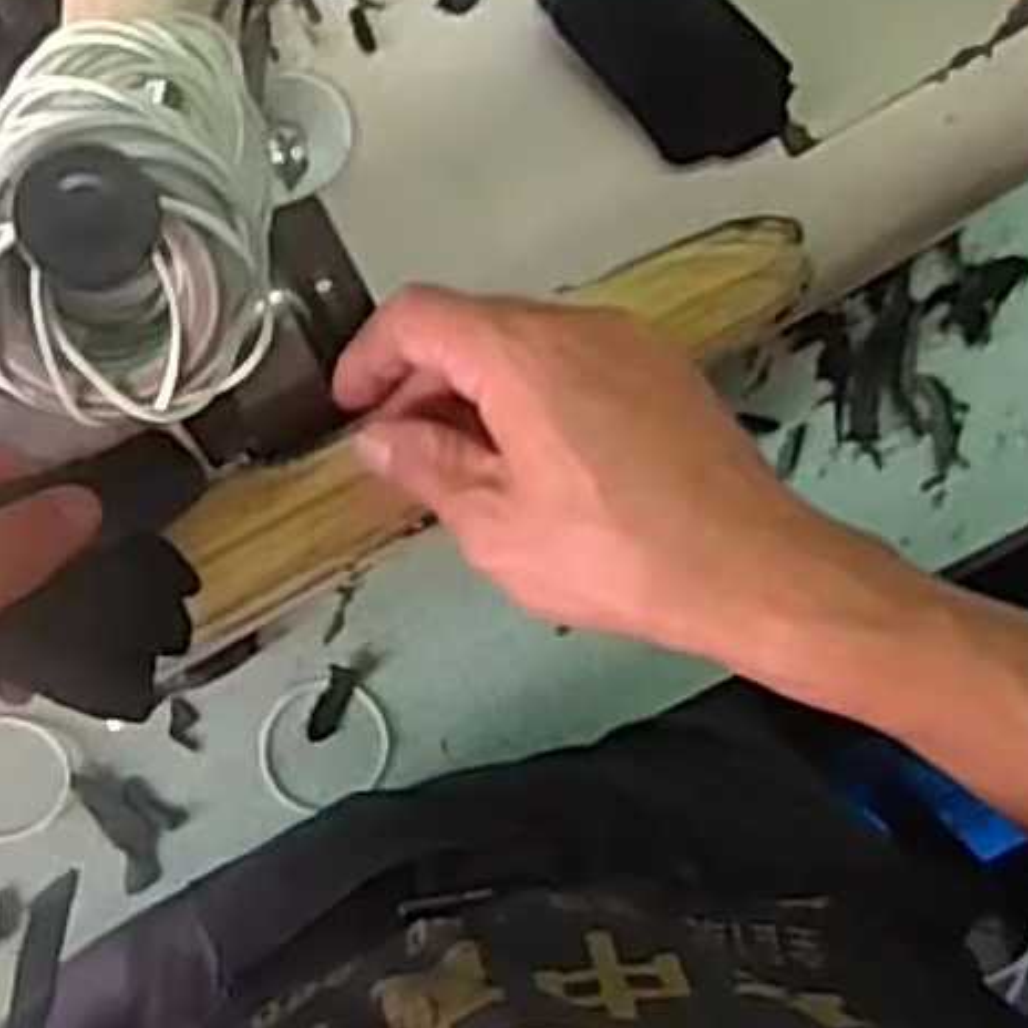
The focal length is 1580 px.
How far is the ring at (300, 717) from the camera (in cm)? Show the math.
Edges: (257, 769), (389, 713)
Real size ≈ 5.6 cm
Apparent size = √((389 − 257)² + (769 − 713)²) = 143 px
Distance = focal length × real size ÷ apparent size = 1580 × 5.6 ÷ 143 = 61.9 cm
